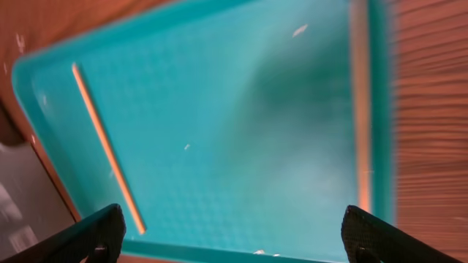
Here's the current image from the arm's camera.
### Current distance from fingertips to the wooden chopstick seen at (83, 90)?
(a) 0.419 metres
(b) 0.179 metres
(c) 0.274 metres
c

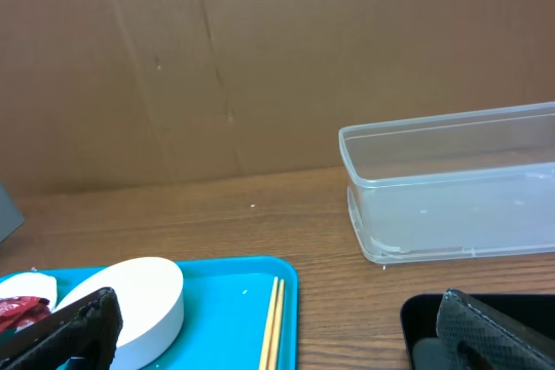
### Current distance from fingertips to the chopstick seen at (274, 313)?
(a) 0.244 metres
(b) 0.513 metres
a

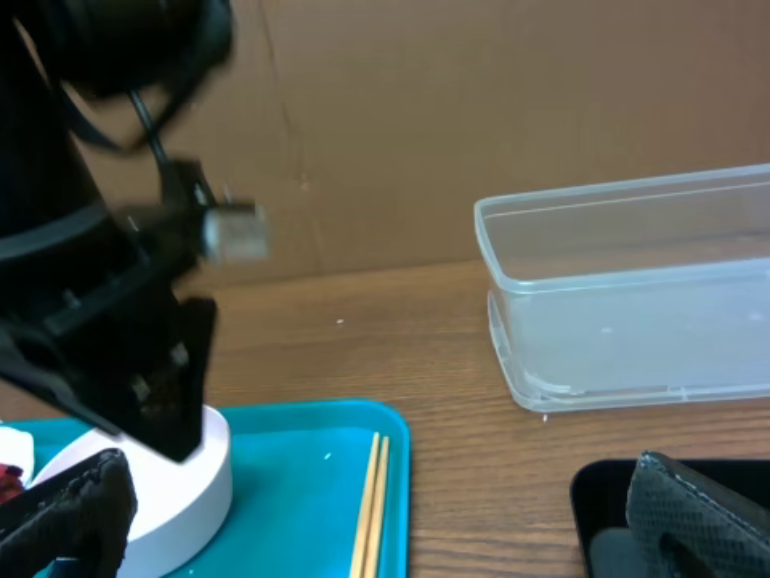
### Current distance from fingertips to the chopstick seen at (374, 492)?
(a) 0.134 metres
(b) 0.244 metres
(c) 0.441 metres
b

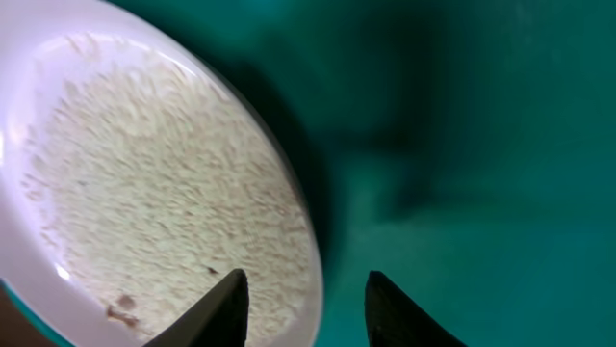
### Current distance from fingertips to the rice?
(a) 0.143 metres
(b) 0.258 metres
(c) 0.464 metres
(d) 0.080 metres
d

